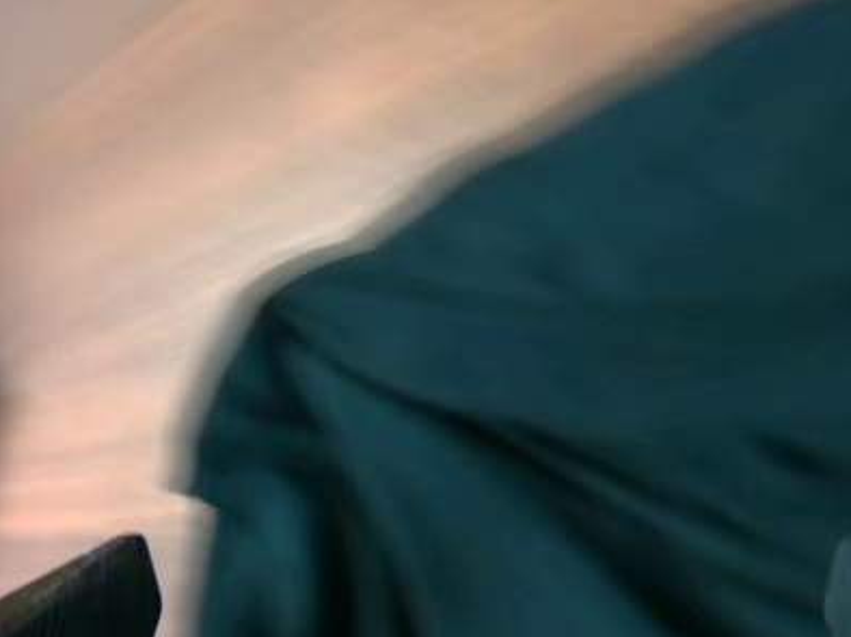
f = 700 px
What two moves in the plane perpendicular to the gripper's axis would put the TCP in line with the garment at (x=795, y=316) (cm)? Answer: It's 9.0 cm to the right and 2.1 cm down.
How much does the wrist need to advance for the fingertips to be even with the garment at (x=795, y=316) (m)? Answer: That'd be 0.130 m.
